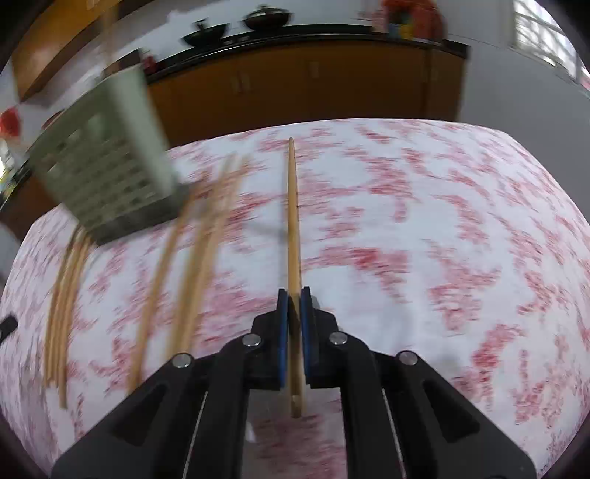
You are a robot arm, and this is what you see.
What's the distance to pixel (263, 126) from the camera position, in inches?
49.0 in
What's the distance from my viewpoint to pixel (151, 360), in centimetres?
10.9 cm
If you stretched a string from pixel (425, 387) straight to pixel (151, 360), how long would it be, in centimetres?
14.8 cm
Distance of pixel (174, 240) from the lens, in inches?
6.8 in
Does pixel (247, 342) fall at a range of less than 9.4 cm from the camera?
yes
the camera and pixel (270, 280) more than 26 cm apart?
no
